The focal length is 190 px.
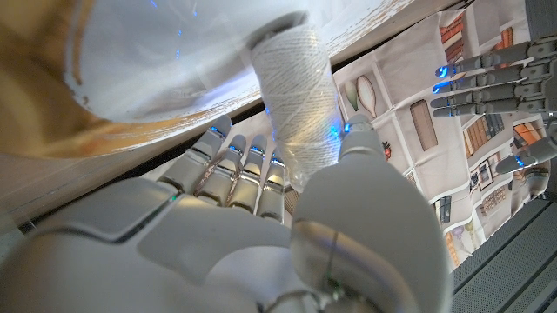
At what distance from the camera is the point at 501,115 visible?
0.735m

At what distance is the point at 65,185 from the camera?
0.855 feet

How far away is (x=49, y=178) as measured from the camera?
0.615ft

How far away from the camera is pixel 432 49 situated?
1.960 ft

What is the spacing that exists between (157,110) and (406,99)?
72.6 cm

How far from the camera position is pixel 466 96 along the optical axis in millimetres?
300

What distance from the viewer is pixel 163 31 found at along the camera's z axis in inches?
2.64

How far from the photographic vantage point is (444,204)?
72.5 cm

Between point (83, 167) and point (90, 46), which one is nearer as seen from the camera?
point (90, 46)

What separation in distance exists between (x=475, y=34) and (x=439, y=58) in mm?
215

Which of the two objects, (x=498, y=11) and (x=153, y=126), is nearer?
(x=153, y=126)

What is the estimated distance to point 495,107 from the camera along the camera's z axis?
27.7 cm

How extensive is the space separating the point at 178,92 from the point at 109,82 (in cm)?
5.0

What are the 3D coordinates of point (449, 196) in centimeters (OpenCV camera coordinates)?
(65.0, 12.3, 71.7)

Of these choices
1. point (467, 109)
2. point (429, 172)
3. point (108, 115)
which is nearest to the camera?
point (108, 115)

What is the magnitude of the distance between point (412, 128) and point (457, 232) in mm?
454

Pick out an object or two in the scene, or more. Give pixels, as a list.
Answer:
- string (295,96)

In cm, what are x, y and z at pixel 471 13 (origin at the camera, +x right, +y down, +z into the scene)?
(65.9, -45.9, 64.8)
